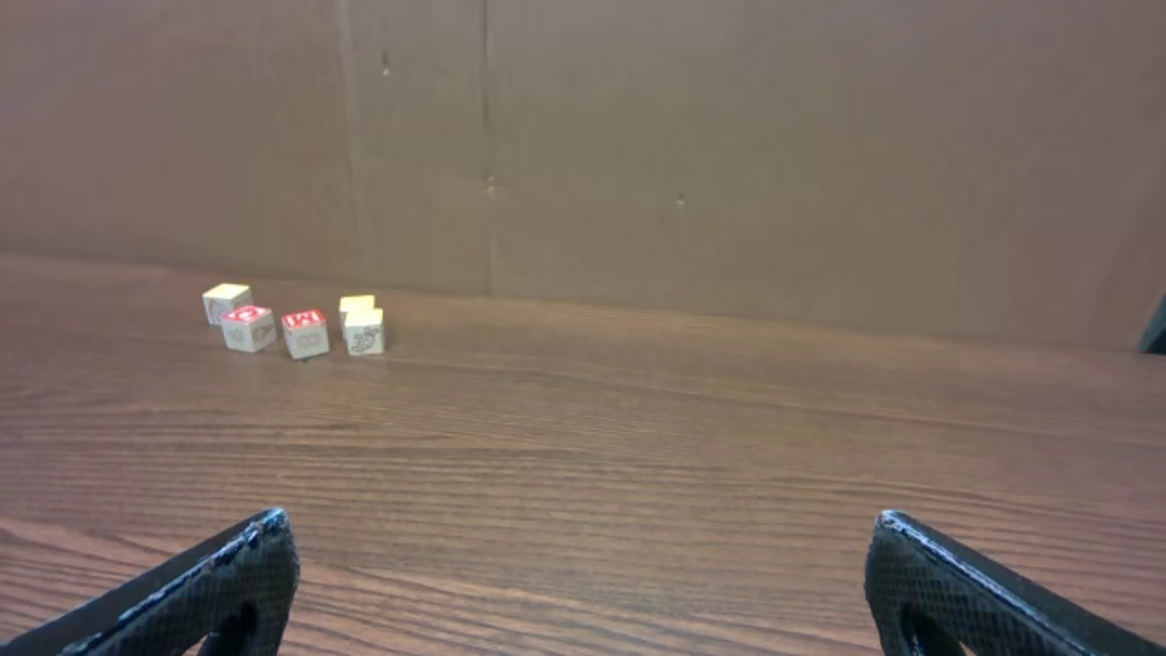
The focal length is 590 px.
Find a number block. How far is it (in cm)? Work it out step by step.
Pixel: (248, 321)
Opposite edges: (224, 336), (274, 322)
Span in pixels = sqrt((274 - 224)^2 + (336 - 322)^2) = 52 px
Physical span ≈ 4.5 cm
Distance = focal length * physical span / span in pixels = 590 * 4.5 / 52 = 51.1 cm
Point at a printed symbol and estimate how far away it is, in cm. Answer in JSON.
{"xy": [361, 343], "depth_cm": 51.2}
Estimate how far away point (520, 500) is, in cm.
36.3
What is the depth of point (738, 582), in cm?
31.4
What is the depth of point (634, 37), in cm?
51.7
